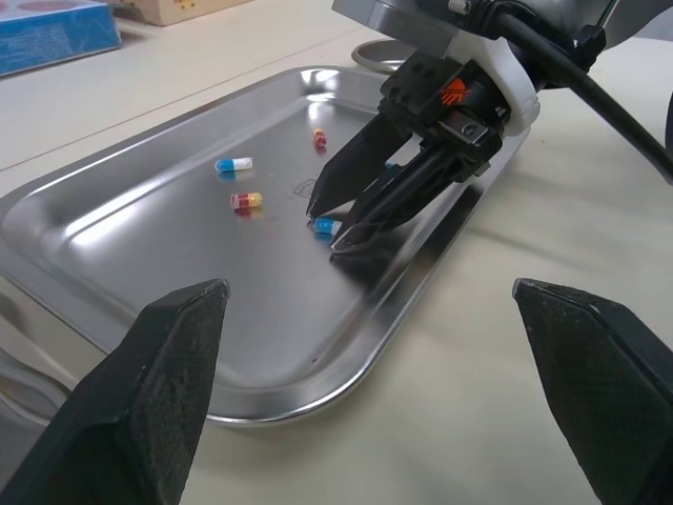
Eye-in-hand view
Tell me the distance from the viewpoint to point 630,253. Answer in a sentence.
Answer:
Point 630,253 appears at a camera distance of 218 millimeters.
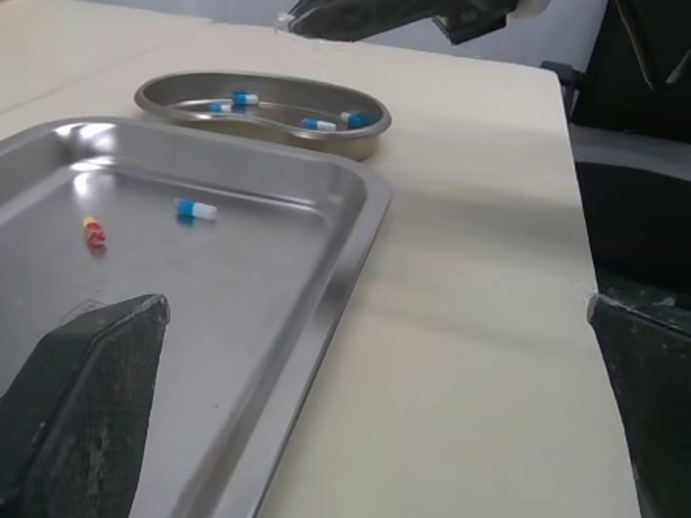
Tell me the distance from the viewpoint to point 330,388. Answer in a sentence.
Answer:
Point 330,388 appears at a camera distance of 220 millimeters.
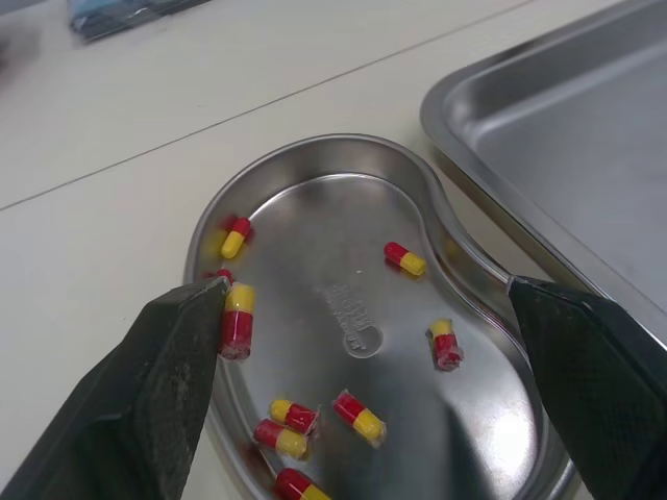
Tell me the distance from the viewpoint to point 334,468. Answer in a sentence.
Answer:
Point 334,468 appears at a camera distance of 126 millimeters.
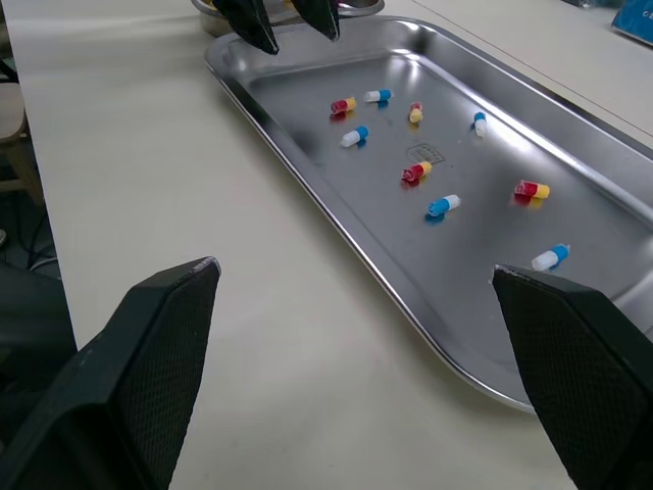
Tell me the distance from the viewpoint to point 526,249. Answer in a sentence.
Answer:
Point 526,249 appears at a camera distance of 212 millimeters.
